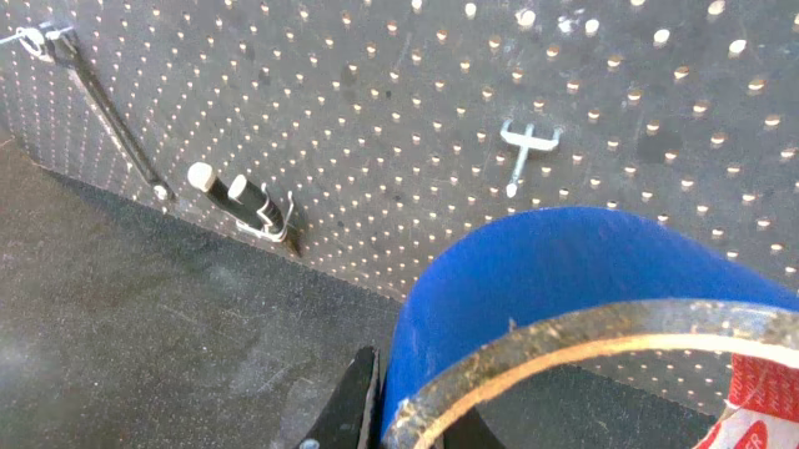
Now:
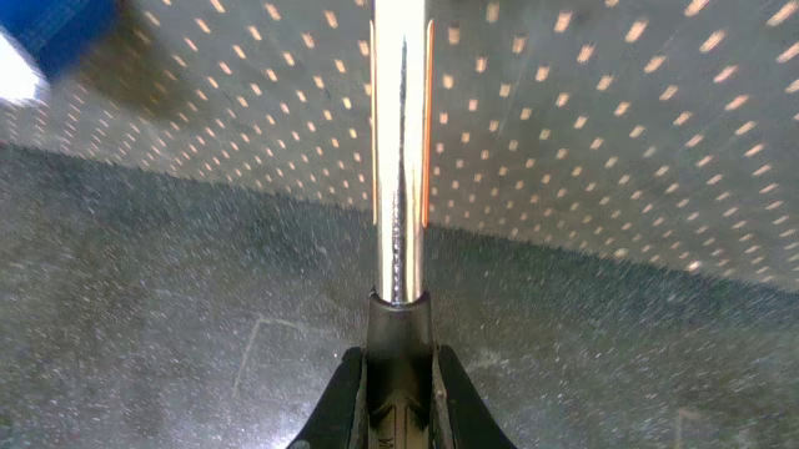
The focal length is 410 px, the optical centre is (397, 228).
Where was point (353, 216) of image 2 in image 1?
[627, 391]
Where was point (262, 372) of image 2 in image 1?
out of view
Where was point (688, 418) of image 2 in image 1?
out of view
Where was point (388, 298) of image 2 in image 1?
moved
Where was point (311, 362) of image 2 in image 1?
out of view
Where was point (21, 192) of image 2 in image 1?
[307, 310]
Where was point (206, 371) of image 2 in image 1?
out of view
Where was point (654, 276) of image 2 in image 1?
out of view
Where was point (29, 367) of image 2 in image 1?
out of view
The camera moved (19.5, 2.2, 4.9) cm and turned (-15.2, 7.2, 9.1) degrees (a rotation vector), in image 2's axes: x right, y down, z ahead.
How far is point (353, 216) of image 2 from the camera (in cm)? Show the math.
In image 1: (627, 391)
Lens distortion: small
Without the rotation = (627, 391) rotated by (15.2, -7.2, -9.1) degrees = (565, 240)
Shift in x = 565 - 353 = 212 px
Pixels from centre = 565 - 397 = 168 px
Depth = (focal length * move right - pixels from centre * move ahead) / shift = (410 * 19.5 - 168 * 4.9) / 212 = (7995 - 823.2) / 212 = 7171.8 / 212 = 33.8 cm
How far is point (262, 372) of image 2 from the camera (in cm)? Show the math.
In image 1: out of view, so can't triangulate
Depth by eye ≈ 29.6 cm
